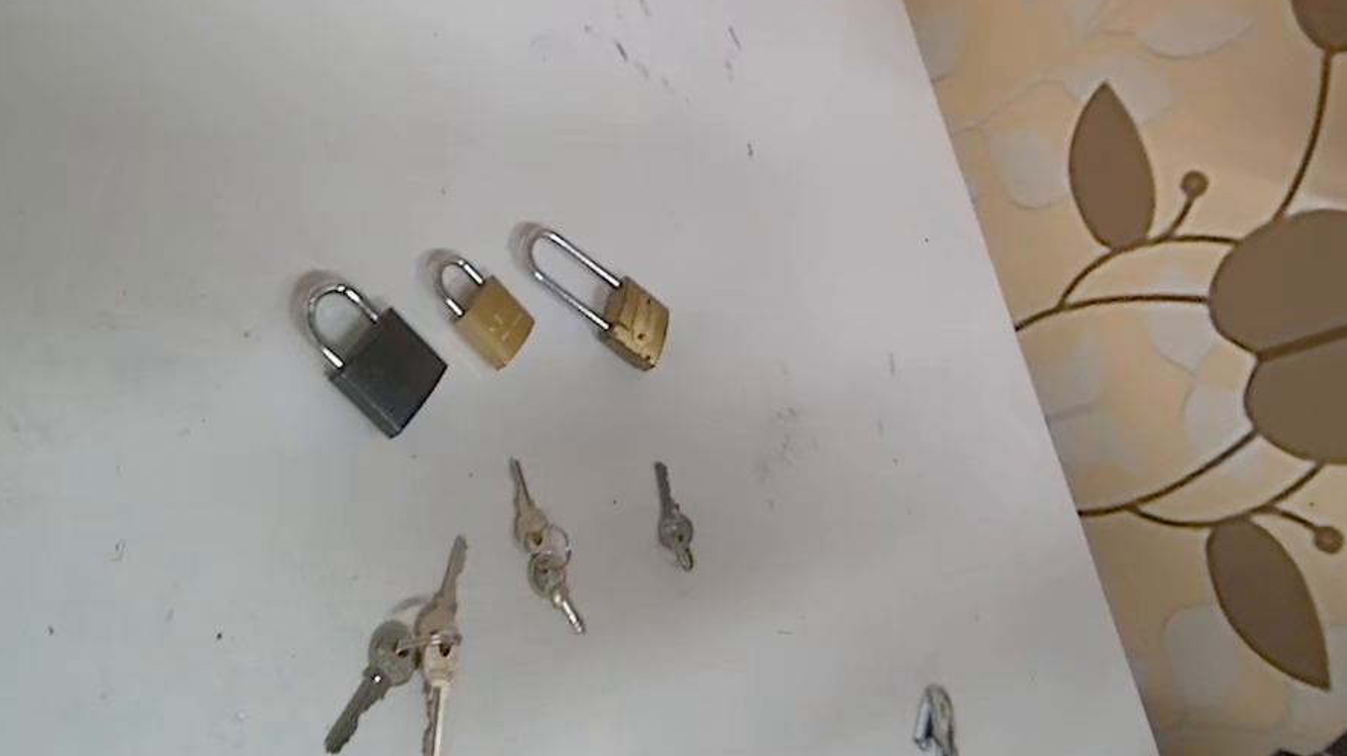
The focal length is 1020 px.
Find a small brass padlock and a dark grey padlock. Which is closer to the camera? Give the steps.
Small brass padlock: at (491, 318), depth ≈ 37.6 cm
Dark grey padlock: at (389, 368), depth ≈ 33.8 cm
Comparison: 33.8 < 37.6
Answer: dark grey padlock
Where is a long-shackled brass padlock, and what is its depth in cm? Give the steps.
Location: (632, 324)
Opposite edges: (520, 234), (663, 347)
Apparent size = √((663 - 520)² + (347 - 234)²) = 182 px
Actual size ≈ 7.5 cm
Depth = focal length · actual size / apparent size = 1020 · 7.5 / 182 = 42.0 cm
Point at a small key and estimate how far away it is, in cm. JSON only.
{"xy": [389, 653], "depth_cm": 31.8}
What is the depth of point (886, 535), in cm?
52.3
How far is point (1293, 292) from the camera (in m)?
0.66
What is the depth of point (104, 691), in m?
0.26
